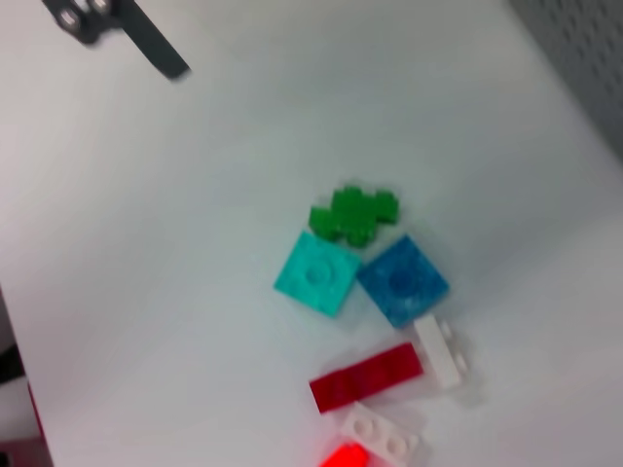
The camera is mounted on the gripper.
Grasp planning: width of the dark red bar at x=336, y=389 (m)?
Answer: 0.014
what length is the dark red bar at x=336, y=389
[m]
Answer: 0.048
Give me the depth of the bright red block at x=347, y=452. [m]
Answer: 0.248
